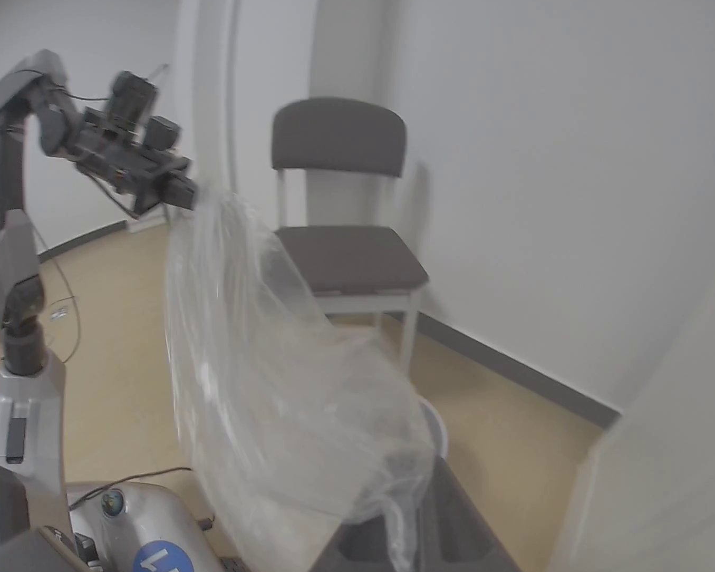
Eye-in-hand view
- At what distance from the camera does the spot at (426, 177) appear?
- Roughly 86.6 cm.
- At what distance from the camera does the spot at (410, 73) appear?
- Roughly 77.4 cm.
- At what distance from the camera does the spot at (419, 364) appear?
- Roughly 94.2 cm.
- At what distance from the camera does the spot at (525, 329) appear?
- Roughly 76.4 cm.
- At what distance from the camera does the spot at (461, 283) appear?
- Roughly 89.6 cm.
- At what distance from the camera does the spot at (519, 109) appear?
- Roughly 59.0 cm.
